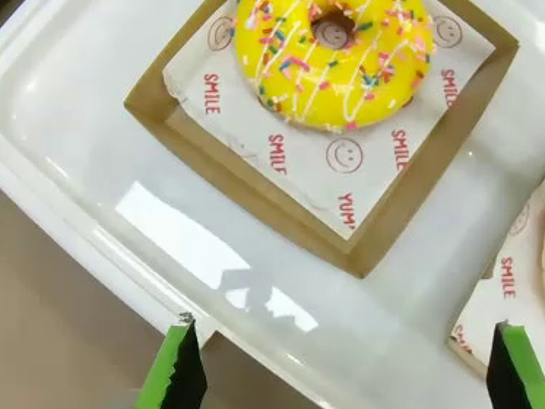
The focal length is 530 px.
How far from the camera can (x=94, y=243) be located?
0.224 metres

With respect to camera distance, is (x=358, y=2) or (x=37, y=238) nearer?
(x=358, y=2)

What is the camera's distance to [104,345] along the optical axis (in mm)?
245

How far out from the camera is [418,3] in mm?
232

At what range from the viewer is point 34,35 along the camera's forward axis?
24.0cm

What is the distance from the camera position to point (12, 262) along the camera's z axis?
0.249 metres

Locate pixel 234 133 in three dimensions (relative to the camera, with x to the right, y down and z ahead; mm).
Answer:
(-18, -34, 251)

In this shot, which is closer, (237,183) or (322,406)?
(322,406)

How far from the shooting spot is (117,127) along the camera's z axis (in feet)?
0.818

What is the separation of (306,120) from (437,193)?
75 mm

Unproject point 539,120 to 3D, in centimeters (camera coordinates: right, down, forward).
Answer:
(14.3, -4.5, 25.7)

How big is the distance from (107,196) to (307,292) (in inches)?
4.12

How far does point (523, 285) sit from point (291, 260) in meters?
0.112

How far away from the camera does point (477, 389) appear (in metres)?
0.237

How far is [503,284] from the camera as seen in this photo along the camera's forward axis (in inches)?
9.03

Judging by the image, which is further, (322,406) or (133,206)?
(133,206)

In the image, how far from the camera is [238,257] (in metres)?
0.244

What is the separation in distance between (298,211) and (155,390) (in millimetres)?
143

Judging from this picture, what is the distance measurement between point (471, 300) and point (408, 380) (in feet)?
0.162

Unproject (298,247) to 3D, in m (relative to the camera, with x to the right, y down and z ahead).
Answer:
(0.012, 0.020, 0.245)

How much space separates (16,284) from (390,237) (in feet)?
0.607
